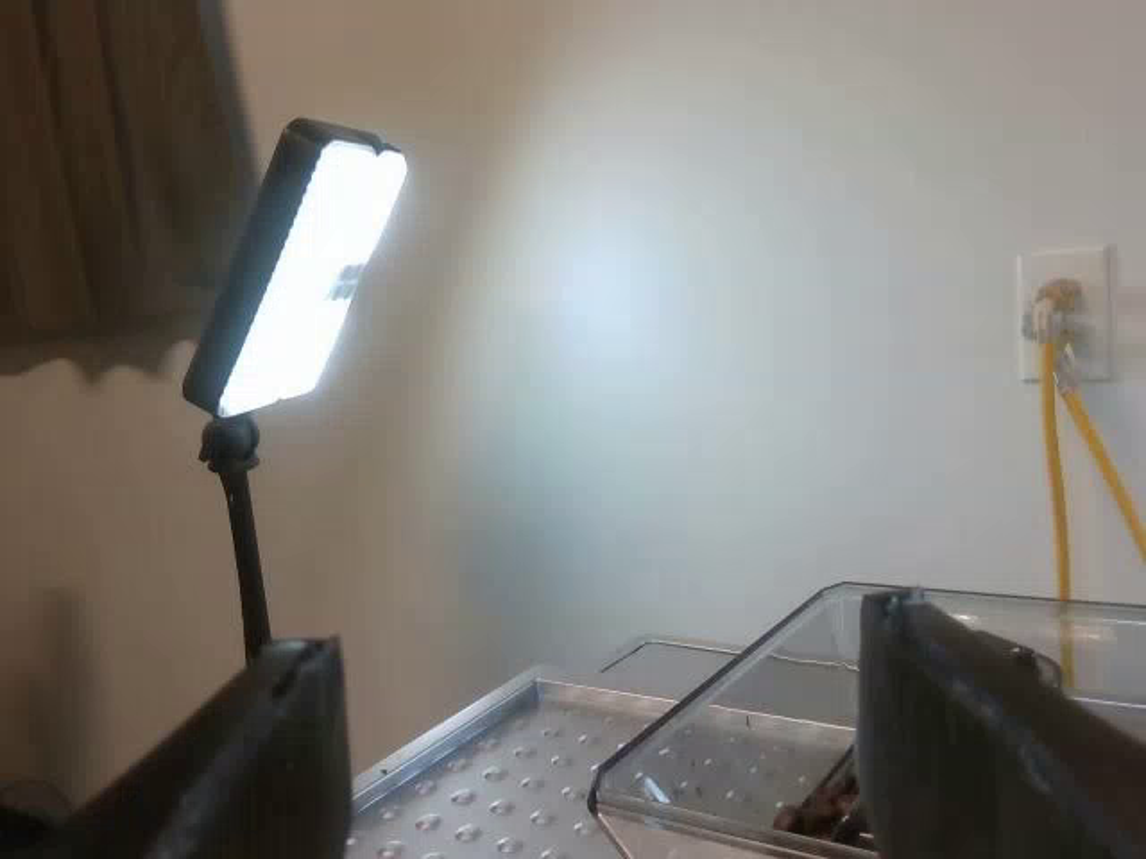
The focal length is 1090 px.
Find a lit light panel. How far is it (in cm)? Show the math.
Position in the image: (301, 269)
Opposite edges: (243, 412), (354, 129)
Size in the image = √((354 - 243)² + (412 - 129)²) = 304 px
Real size ≈ 29.4 cm
Distance from the camera = focal length × real size / size in the image = 1090 × 29.4 / 304 = 105.4 cm
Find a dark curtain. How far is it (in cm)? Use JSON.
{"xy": [99, 170], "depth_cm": 172.1}
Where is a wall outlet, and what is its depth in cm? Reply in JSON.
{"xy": [1059, 315], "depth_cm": 98.9}
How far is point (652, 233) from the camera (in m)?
1.255
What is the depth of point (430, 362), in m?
1.475
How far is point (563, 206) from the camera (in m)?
1.320
